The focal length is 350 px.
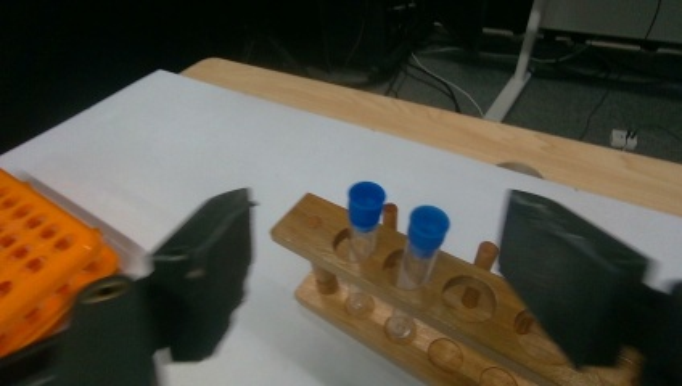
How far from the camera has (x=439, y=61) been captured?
180.4 cm

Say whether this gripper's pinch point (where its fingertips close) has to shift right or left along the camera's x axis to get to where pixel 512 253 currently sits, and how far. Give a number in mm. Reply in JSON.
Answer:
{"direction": "right", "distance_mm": 34}

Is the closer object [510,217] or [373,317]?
[510,217]

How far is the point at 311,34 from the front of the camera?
1509mm

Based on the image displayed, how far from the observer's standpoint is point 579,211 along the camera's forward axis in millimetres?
285

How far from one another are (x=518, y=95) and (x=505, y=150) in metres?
1.32

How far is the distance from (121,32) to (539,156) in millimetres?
1241

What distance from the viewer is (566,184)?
13.02 inches

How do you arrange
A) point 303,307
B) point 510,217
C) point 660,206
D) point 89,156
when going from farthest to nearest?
point 89,156 → point 660,206 → point 303,307 → point 510,217

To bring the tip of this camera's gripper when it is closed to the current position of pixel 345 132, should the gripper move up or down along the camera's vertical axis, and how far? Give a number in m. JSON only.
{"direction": "up", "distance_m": 0.073}

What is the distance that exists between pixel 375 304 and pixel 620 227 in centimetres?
20.4

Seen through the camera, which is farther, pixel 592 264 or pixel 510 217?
pixel 510 217

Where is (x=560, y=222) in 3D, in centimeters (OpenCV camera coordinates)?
(4.7, 0.6, 7.4)

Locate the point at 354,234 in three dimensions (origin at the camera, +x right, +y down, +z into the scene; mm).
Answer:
(7, 19, 161)

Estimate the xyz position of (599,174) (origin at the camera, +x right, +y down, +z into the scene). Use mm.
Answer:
(249, -17, 335)

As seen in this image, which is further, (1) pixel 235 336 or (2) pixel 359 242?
(1) pixel 235 336

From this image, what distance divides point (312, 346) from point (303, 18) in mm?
1503

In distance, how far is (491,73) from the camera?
166.4 cm

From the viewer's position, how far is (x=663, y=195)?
1.015 ft

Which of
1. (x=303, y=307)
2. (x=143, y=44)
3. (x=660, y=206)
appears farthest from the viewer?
(x=143, y=44)

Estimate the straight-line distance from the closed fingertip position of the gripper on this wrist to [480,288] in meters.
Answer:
0.08

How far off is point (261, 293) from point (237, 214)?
0.656 feet

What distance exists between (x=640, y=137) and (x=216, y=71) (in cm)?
143.7

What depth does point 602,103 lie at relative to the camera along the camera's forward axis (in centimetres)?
139.7

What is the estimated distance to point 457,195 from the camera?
0.31m

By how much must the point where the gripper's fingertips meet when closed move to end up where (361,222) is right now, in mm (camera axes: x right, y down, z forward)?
(0, 7, 40)

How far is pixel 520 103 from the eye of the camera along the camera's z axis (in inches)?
57.12
